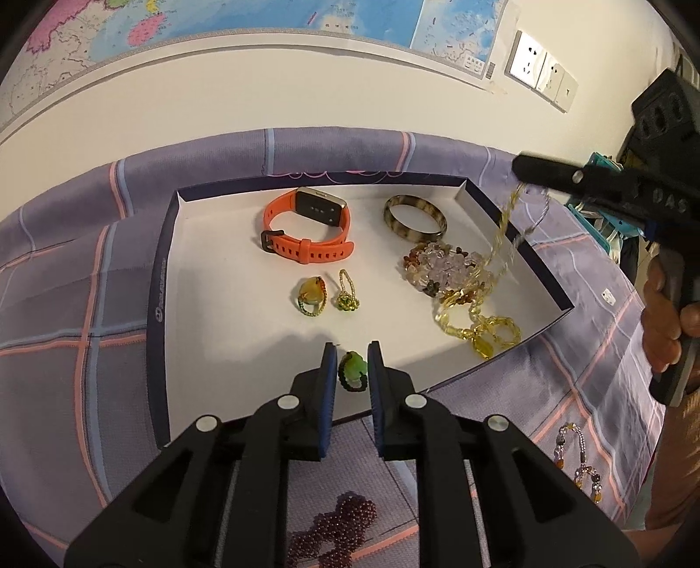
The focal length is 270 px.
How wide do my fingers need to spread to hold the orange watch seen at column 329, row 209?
64 mm
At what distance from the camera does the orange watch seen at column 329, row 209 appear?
205 mm
